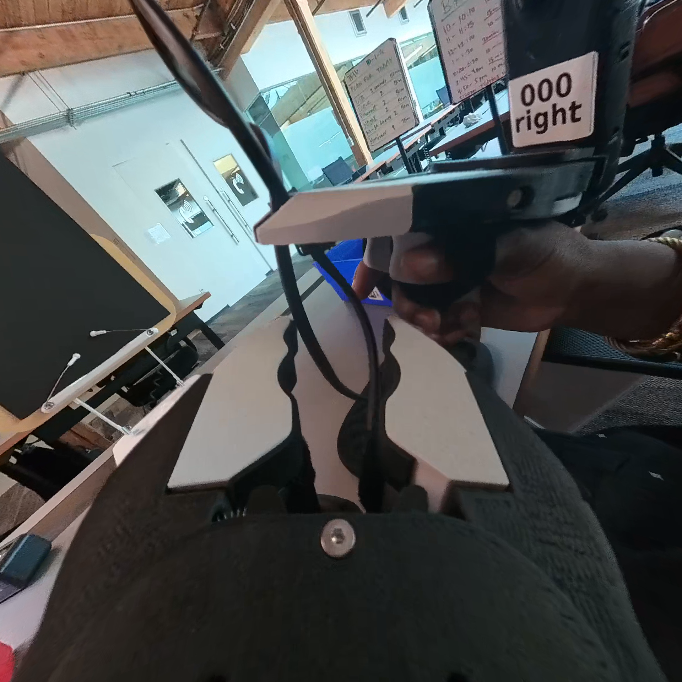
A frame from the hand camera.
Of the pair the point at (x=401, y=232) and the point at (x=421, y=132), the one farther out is the point at (x=421, y=132).
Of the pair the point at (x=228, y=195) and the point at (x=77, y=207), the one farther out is the point at (x=228, y=195).
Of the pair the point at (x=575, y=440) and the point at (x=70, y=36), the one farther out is the point at (x=70, y=36).
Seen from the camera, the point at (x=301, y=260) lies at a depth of 5.0 m.
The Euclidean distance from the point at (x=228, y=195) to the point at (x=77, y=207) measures 2.1 m.
